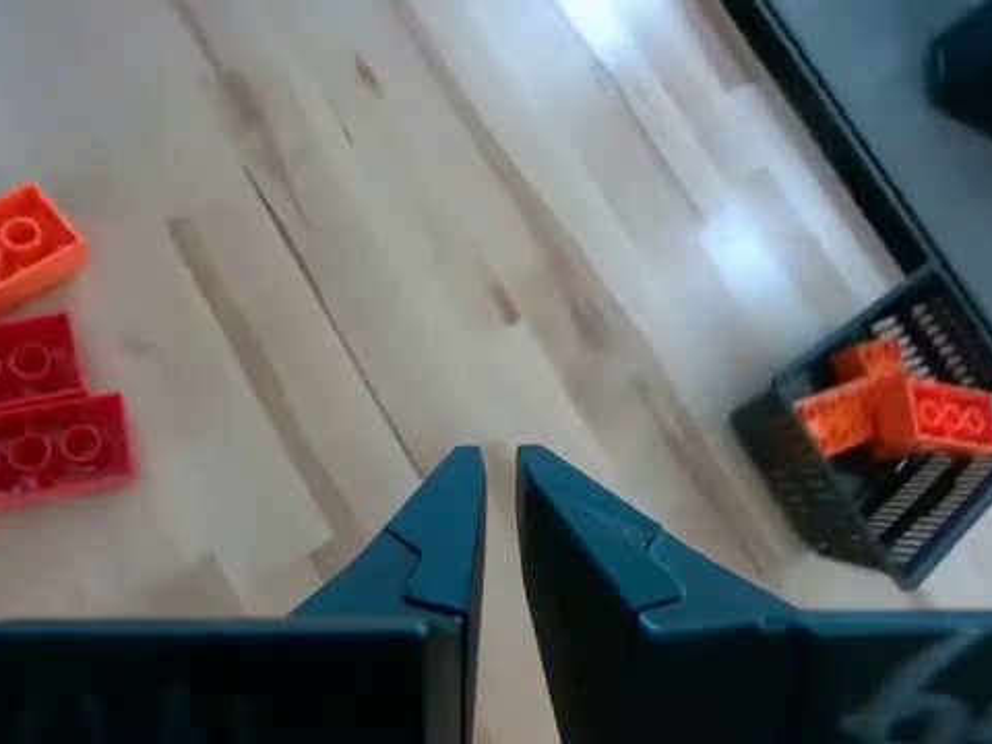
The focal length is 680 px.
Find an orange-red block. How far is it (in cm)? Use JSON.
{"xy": [939, 416], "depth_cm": 34.2}
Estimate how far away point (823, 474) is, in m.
0.313
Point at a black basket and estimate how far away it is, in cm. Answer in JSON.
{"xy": [893, 538], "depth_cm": 33.3}
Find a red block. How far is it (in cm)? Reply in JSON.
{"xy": [48, 453], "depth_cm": 23.4}
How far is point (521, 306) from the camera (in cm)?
33.9
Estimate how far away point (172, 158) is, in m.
0.305
